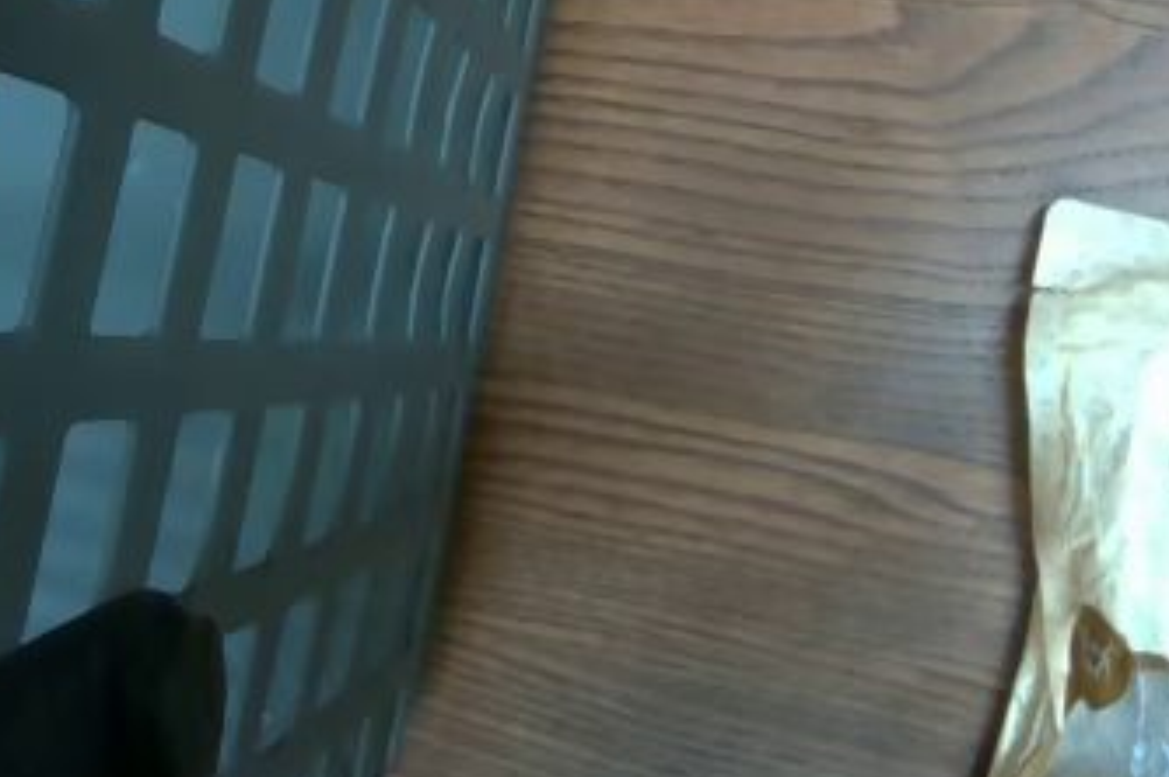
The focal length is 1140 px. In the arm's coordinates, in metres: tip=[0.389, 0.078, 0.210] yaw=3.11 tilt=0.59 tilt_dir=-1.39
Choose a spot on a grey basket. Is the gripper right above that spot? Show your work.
Grey basket: pixel (148, 152)
Spot straight below the gripper: (853, 482)
Error right in the picture ≈ -0.077 m
Error up in the picture ≈ 0.051 m
Picture right, in the arm's axes = (cos(yaw), sin(yaw)) = (cos(3.11), sin(3.11)) = (-1.000, 0.032)
Picture up, in the arm's axes = (-sin(yaw), cos(yaw)) = (-0.032, -1.000)
Move = error right × picture right + error up × picture up = -0.077 × (-1.000, 0.032) + 0.051 × (-0.032, -1.000) = (0.075, -0.053) m
New position = tip + move = (0.389, 0.078) + (0.075, -0.053) = (0.464, 0.025) m
Distance to move = √(0.075² + (-0.053)²) = 0.092 m
Lined up (within 0.02 m)? 0.092 ≥ 0.02, so no
